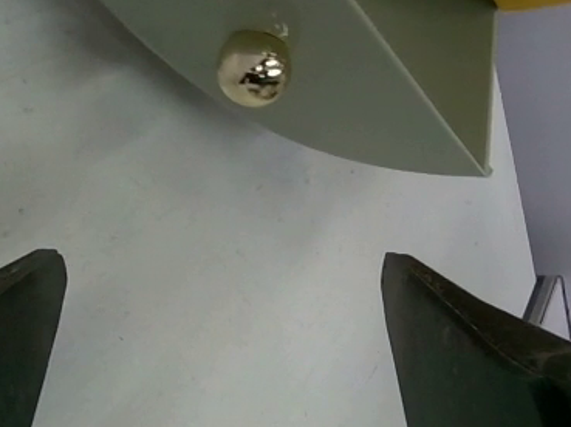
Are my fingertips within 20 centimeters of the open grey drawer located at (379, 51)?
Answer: yes
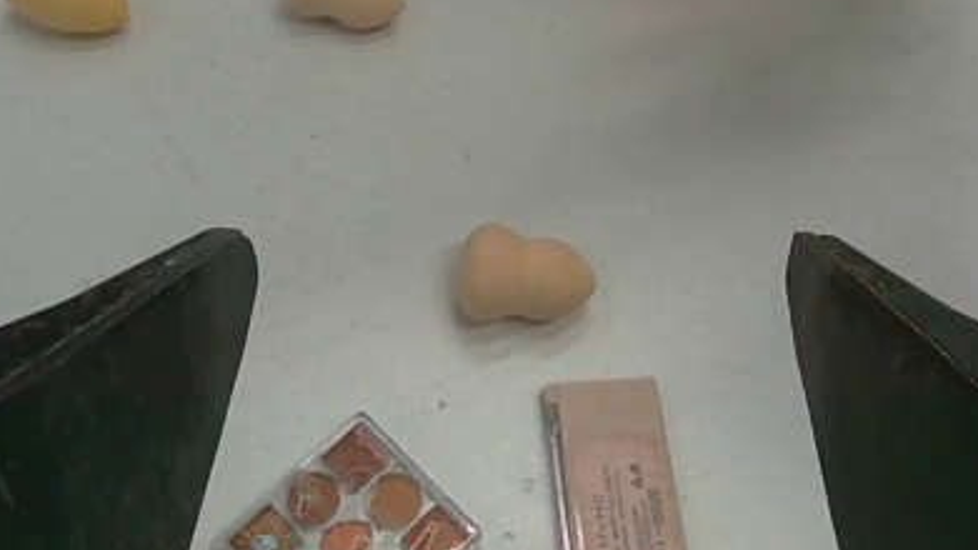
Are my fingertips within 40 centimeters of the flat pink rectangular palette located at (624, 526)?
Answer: yes
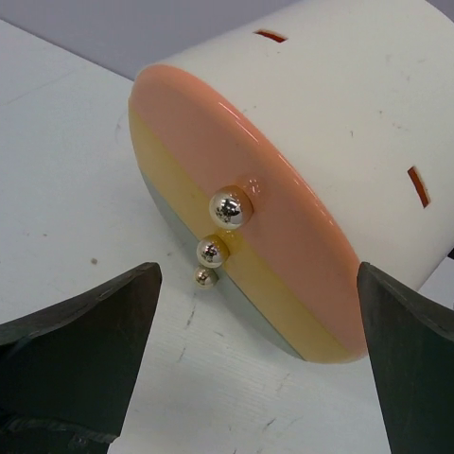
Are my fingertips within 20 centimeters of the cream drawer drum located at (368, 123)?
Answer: yes
